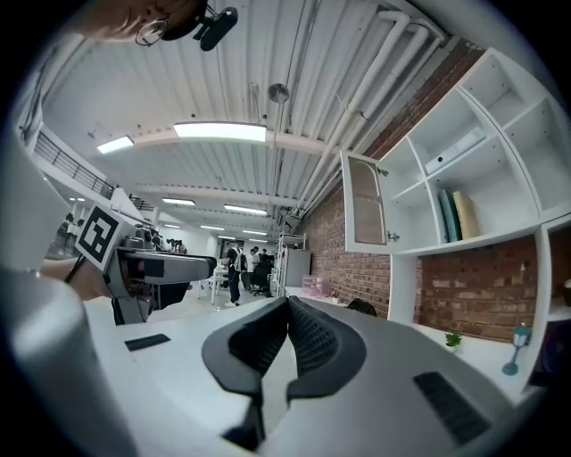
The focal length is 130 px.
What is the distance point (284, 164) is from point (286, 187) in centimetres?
95.8

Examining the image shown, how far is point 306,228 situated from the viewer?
4403 mm

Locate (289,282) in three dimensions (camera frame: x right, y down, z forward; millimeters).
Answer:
(66, 1313, 3104)

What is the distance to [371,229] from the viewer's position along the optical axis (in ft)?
2.24

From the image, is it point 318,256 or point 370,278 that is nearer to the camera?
point 370,278

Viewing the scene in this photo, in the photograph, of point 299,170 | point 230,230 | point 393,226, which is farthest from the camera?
point 230,230

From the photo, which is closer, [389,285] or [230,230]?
[389,285]

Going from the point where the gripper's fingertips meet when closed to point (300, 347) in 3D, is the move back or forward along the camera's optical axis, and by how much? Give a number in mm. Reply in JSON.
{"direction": "back", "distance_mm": 25}

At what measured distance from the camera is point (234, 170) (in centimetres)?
302.2

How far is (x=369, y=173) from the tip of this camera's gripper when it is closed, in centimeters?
100.9

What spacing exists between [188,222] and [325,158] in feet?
17.82

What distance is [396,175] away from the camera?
2.808 ft

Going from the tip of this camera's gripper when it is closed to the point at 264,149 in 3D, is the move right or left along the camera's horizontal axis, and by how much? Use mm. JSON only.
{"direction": "left", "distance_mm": 410}

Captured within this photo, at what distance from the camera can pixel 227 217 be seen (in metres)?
4.95

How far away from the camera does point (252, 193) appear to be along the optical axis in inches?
163.01

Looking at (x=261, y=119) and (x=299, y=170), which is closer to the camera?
(x=261, y=119)

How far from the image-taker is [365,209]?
71.6 cm

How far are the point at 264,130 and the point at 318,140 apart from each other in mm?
938

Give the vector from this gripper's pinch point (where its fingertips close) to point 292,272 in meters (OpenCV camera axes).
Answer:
(0.138, 1.032, 3.061)

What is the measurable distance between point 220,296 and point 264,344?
4.73 meters

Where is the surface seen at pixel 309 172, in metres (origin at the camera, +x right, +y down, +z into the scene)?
(0.496, -1.225, 2.843)

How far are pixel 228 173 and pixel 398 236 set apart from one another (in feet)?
11.80

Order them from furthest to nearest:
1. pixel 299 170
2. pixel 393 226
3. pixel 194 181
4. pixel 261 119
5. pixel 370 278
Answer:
pixel 194 181, pixel 299 170, pixel 261 119, pixel 370 278, pixel 393 226

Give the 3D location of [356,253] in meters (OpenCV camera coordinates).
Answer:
(0.865, 0.324, 1.551)

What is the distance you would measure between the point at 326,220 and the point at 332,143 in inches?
63.00

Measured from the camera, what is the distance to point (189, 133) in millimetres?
1448

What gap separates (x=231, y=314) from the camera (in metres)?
0.07
